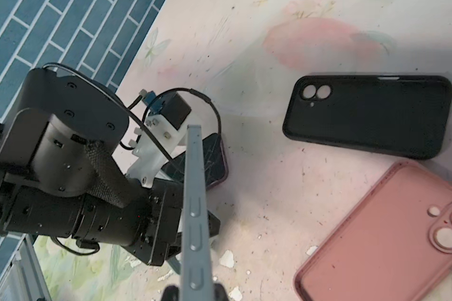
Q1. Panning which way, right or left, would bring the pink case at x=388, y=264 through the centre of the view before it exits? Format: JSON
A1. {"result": "right"}

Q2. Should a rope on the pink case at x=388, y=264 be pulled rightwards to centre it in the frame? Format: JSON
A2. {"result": "no"}

